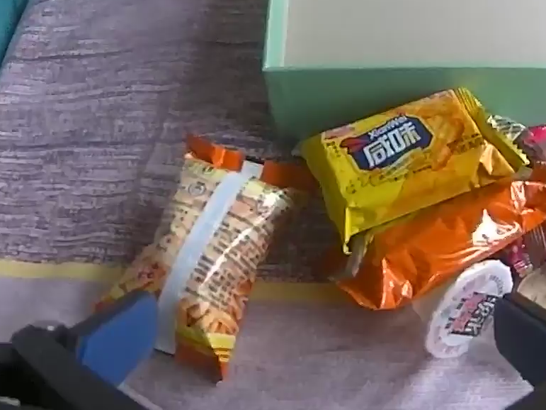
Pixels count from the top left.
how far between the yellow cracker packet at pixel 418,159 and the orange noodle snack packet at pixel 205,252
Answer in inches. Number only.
3.8
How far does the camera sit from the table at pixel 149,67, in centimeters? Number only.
34.0
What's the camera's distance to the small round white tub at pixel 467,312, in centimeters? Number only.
21.0
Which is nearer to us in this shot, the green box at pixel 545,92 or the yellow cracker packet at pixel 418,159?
yellow cracker packet
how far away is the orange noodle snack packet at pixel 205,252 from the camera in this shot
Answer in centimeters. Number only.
21.5
